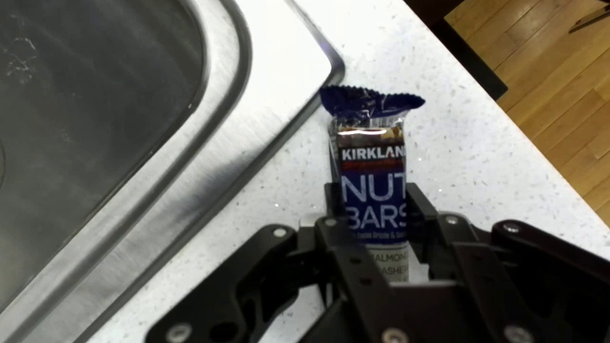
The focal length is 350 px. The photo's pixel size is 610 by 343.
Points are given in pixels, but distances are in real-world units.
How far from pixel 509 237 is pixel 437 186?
0.074 m

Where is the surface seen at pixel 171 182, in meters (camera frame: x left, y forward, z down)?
(0.078, 0.198, 0.008)

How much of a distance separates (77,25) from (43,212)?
0.185 meters

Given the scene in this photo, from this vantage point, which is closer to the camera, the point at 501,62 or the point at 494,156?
the point at 494,156

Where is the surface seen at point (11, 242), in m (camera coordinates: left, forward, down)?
(0.304, 0.356, 0.077)

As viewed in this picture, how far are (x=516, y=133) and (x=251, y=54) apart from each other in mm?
147

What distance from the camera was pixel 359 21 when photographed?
182 mm

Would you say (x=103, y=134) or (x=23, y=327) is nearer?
(x=23, y=327)

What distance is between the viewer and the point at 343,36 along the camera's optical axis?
0.183 meters

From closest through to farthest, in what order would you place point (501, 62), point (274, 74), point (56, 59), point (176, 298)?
point (274, 74) < point (176, 298) < point (56, 59) < point (501, 62)

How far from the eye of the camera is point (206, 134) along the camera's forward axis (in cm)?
19.4

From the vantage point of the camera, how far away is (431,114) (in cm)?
18.6

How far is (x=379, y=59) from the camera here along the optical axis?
184mm

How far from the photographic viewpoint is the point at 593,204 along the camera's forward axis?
1025 millimetres

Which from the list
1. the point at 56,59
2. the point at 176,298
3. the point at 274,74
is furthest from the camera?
the point at 56,59

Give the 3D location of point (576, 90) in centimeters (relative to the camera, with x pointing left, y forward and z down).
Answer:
(-75.7, 98.2, -21.7)

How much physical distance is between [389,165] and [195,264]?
0.428ft

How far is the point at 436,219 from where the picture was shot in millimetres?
131

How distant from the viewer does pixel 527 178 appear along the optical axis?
188mm

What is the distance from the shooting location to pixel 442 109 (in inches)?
7.30

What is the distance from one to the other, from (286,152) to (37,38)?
290 millimetres

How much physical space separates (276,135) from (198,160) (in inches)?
1.81
